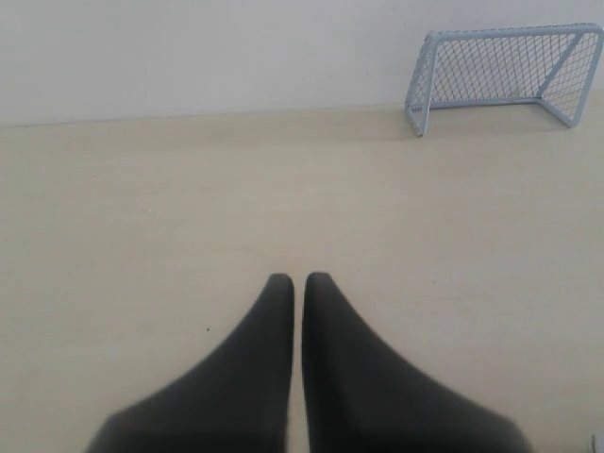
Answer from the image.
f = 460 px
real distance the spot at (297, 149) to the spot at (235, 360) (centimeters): 51.9
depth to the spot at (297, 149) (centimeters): 58.4
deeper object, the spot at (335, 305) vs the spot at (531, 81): spot at (531, 81)
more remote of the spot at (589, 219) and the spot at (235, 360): spot at (589, 219)
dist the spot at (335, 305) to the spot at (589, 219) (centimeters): 43.1
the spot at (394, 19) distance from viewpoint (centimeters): 62.2
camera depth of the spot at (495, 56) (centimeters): 64.2
